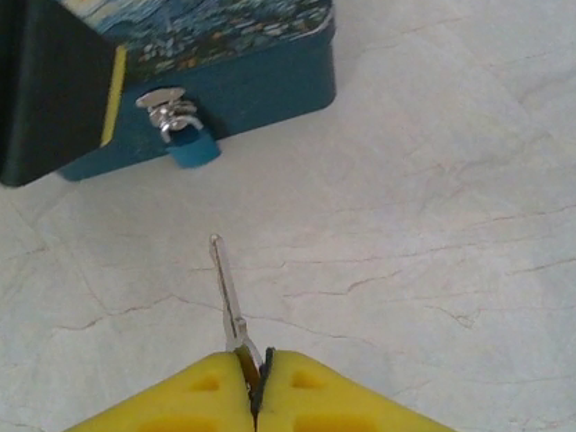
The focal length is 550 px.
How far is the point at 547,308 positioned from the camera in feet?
0.853

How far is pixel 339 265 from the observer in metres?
0.277

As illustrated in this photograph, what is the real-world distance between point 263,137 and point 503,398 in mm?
172

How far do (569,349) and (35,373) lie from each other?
259 mm

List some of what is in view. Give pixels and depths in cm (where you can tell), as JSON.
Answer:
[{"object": "padlock", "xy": [186, 137], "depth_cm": 27.5}, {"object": "key", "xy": [225, 287]}]

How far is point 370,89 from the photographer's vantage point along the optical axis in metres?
0.302

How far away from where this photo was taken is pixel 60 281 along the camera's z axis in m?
0.293

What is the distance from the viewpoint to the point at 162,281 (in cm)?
28.6

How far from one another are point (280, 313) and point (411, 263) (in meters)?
0.069

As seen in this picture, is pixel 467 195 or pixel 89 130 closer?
pixel 89 130

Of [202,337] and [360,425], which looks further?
[202,337]

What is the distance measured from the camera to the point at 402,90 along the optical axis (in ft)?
0.983

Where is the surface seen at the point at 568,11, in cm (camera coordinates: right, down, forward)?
(15.3, -11.2, 30.1)

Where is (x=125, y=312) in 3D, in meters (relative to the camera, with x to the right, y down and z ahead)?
(-0.086, 0.050, 0.283)

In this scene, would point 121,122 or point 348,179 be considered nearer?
point 121,122

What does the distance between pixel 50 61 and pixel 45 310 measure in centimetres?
17.7

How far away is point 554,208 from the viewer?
27.2 centimetres

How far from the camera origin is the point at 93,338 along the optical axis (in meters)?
0.282
